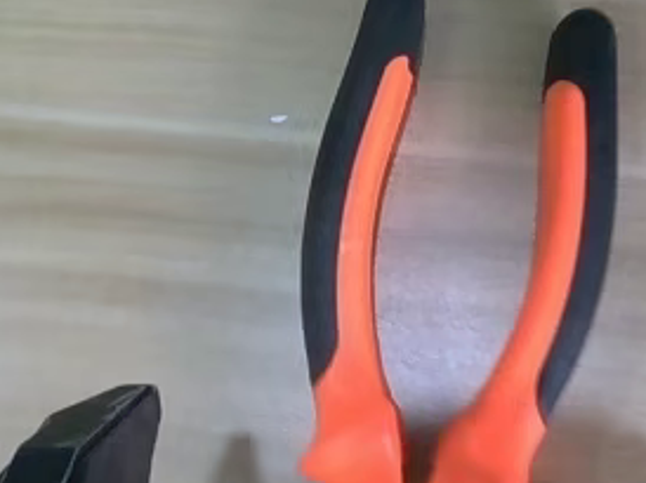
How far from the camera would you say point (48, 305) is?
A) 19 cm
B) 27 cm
A)
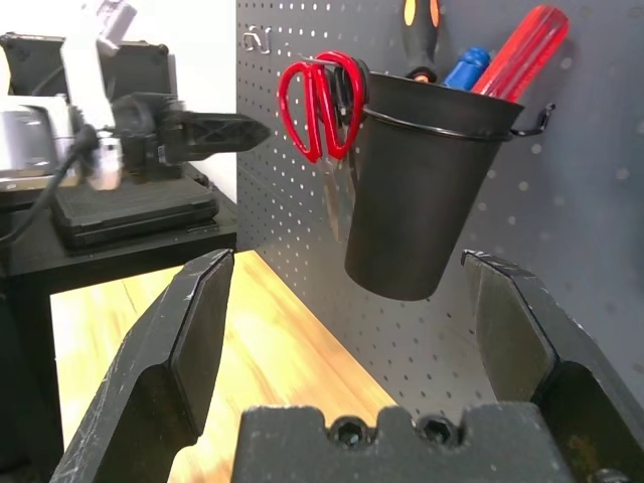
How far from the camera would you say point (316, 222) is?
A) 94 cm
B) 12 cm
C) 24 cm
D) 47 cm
D)
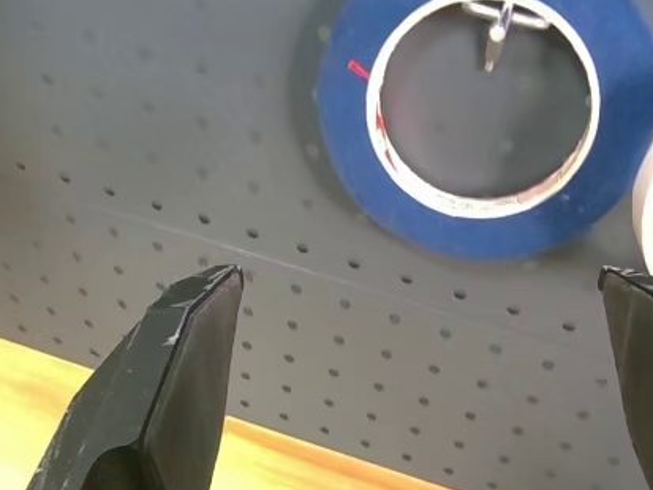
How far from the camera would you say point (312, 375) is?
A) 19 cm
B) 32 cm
B)
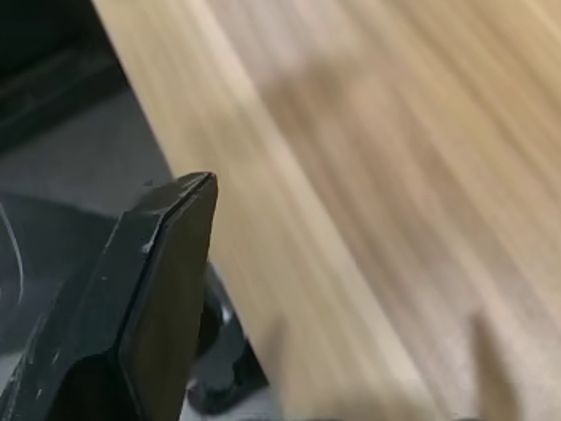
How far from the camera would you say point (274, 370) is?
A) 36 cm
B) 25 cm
B)
